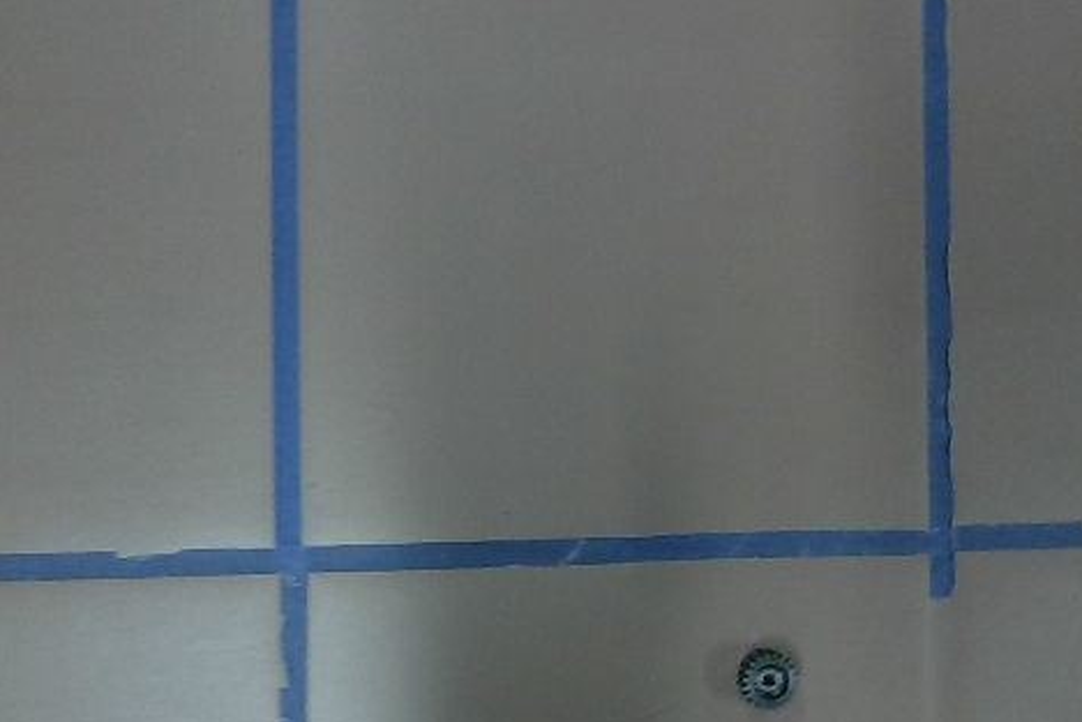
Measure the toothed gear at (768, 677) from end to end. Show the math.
Actual size ~ 2.2 cm
Endpoints: (768, 649), (768, 707)
Size in pixels = 707 - 649 = 58 px
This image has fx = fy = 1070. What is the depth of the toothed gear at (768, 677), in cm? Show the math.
Depth = focal length * actual size / size in pixels = 1070 * 2.2 / 58 = 40.6 cm
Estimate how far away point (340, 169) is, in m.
0.398
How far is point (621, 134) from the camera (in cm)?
40.2
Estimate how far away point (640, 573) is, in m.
0.400
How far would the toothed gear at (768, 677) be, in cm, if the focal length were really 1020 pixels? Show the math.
Depth = focal length * actual size / size in pixels = 1020 * 2.2 / 58 = 38.7 cm
